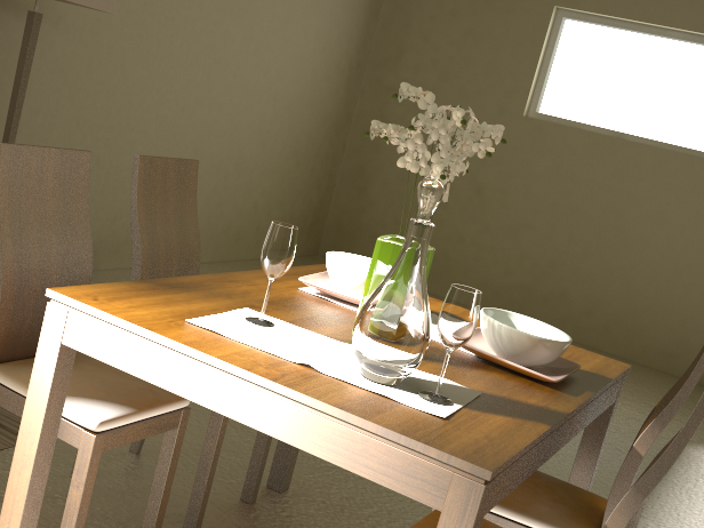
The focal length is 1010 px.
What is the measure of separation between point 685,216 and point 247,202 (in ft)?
10.2

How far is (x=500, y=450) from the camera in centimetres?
185

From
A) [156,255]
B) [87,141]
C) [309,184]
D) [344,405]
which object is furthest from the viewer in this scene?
[309,184]

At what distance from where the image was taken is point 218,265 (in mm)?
7009

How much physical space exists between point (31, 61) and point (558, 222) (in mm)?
4499

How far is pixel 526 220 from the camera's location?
25.7 ft

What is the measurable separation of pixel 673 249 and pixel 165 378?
6.04m

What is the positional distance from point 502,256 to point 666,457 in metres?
6.10

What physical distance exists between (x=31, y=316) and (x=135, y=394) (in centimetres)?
34

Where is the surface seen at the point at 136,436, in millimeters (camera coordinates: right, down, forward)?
(-532, 425, 2478)

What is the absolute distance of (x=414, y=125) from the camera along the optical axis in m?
2.27

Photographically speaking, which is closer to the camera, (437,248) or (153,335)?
(153,335)

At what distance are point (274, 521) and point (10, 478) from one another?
1.19 meters

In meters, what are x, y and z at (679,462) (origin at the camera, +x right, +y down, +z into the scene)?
(1.62, 0.98, 5.20)

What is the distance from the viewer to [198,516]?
2923 millimetres

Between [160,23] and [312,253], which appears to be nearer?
[160,23]

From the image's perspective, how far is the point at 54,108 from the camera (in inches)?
201

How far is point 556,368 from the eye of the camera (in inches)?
103

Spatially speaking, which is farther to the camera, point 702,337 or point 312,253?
point 312,253

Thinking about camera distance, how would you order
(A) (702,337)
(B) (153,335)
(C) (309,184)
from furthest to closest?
(C) (309,184)
(A) (702,337)
(B) (153,335)

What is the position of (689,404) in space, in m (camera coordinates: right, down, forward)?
(2.14, 0.89, 6.66)

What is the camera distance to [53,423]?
216 cm

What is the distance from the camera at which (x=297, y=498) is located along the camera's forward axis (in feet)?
11.2
